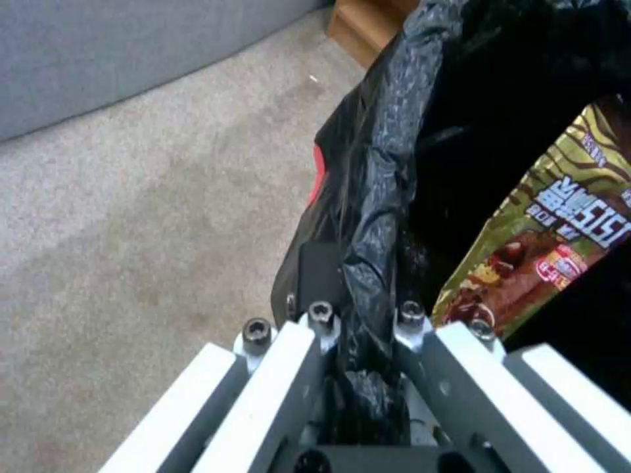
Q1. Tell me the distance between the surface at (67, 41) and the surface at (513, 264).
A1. 53.6cm

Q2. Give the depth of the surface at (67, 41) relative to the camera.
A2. 41.7cm

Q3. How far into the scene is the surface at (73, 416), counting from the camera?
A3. 31.7cm

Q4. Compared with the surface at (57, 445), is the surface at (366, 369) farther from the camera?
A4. no

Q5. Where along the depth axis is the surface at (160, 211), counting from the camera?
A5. 46.3cm

